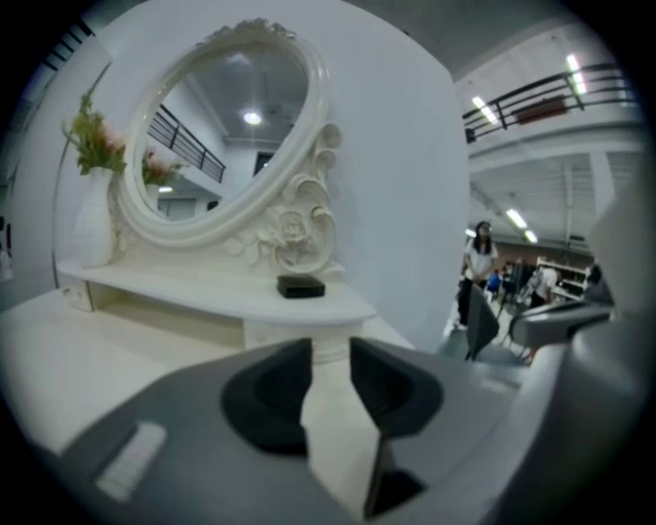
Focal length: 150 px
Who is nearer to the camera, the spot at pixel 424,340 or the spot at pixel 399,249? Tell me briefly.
Closer: the spot at pixel 399,249

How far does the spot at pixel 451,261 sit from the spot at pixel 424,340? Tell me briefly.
The distance is about 32.0cm.

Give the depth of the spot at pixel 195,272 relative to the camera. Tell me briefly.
It's roughly 24.3cm from the lens.

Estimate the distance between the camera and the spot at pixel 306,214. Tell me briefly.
Roughly 28.1cm.

